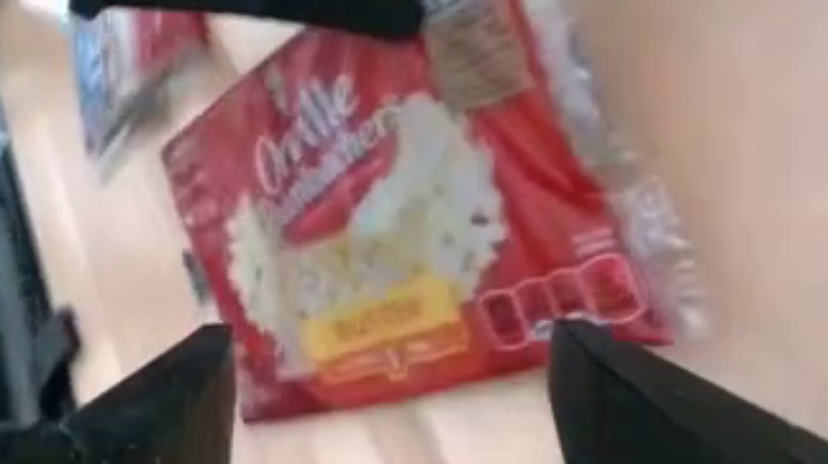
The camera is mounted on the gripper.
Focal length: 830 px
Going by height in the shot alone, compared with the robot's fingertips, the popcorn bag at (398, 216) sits higher.
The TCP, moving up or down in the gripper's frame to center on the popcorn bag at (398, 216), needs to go 0.02 meters down.
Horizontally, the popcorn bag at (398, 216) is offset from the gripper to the right.
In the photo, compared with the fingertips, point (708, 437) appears lower.
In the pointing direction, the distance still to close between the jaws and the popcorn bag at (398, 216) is 0.10 meters.
